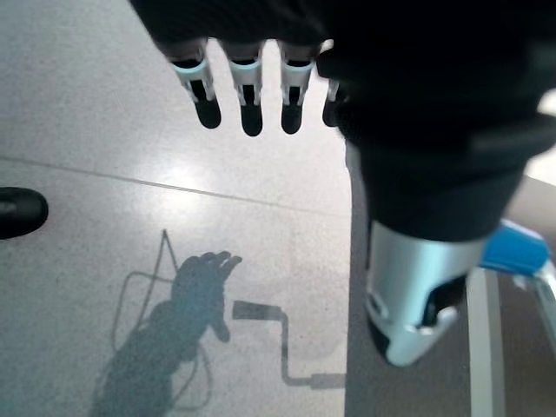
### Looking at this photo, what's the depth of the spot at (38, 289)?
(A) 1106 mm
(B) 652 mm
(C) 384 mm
C

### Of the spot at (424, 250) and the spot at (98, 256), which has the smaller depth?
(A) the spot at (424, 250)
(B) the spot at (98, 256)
A

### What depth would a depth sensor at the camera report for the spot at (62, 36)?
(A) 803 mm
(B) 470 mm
B

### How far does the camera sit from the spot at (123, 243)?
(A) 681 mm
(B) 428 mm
B

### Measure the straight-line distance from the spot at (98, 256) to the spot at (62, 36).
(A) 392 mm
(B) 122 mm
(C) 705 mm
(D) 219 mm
A

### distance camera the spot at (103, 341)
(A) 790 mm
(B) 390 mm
B

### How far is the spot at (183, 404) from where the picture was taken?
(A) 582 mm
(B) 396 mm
B

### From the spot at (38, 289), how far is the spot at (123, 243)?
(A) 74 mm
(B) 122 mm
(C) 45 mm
B

